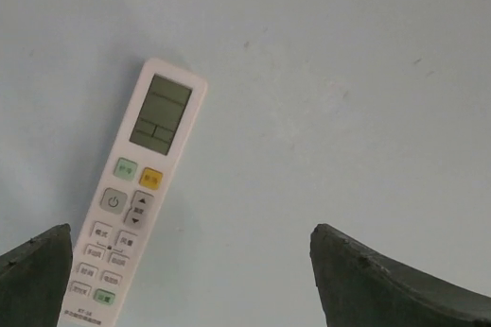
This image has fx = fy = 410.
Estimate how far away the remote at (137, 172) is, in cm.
22.7
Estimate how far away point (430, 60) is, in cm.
24.5
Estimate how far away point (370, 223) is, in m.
0.256
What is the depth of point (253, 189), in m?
0.243
